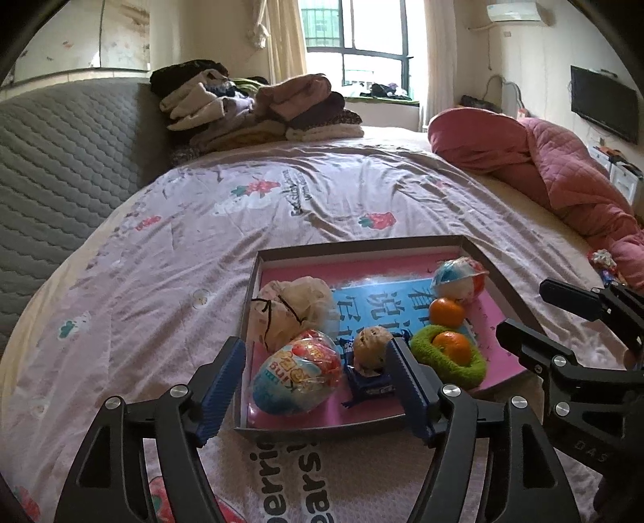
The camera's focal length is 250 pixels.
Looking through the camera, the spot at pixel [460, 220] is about 41.8 cm away.
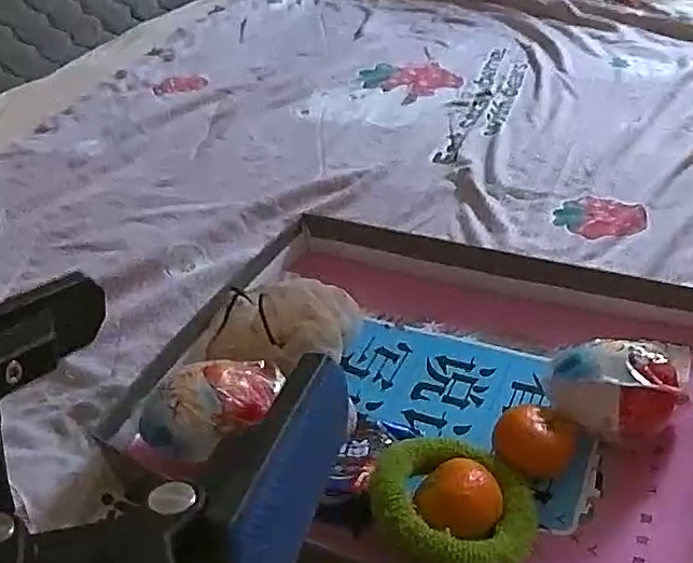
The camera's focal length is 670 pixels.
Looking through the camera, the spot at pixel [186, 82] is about 71.9 cm away.
